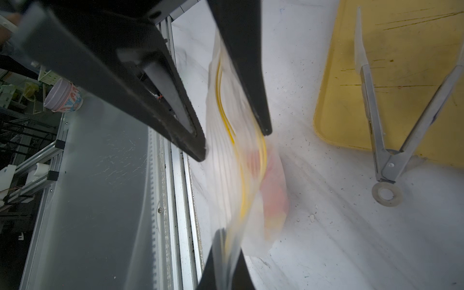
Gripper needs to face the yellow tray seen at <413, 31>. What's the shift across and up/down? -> 27.4 centimeters to the right, 12.0 centimeters up.
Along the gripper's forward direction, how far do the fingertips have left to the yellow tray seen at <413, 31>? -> 22.3 centimeters.
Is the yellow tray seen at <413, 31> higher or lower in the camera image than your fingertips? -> Higher.
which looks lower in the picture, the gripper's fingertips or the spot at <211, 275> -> The spot at <211, 275>.
